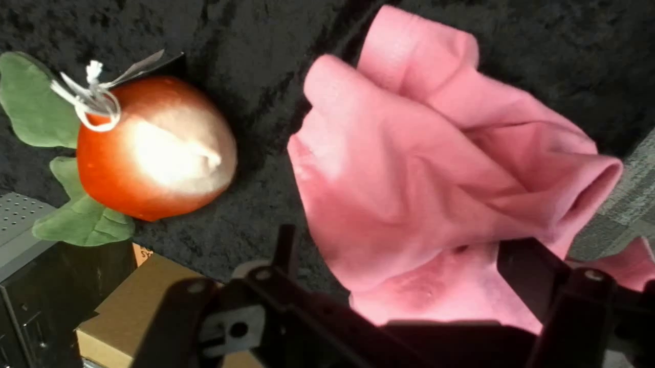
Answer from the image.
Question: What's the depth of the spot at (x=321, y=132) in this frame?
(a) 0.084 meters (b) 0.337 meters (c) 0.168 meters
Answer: c

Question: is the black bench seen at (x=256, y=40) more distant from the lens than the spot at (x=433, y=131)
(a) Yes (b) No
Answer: a

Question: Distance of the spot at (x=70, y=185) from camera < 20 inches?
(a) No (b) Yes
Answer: b

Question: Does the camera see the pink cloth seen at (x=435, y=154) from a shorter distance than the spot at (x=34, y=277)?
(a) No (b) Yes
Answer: b

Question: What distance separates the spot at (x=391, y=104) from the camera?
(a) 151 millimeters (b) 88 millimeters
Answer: a

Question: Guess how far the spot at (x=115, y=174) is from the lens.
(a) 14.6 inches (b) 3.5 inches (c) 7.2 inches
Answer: c

